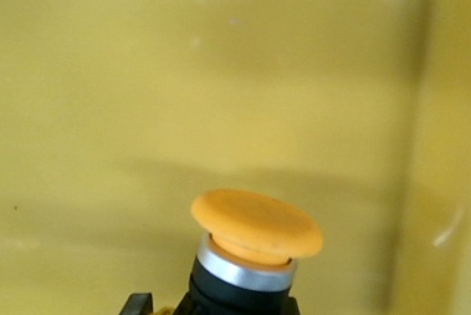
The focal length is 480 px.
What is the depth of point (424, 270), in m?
0.19
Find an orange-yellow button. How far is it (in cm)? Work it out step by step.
Position in the image: (256, 227)
Endpoints: (191, 206), (320, 249)
Size in pixels = √((320 - 191)² + (249 - 206)²) = 136 px
True size ≈ 3.9 cm
Distance = focal length × true size / size in pixels = 480 × 3.9 / 136 = 13.8 cm
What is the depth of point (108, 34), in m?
0.16
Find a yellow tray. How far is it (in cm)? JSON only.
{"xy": [316, 28], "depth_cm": 16.0}
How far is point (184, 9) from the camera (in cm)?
15.8
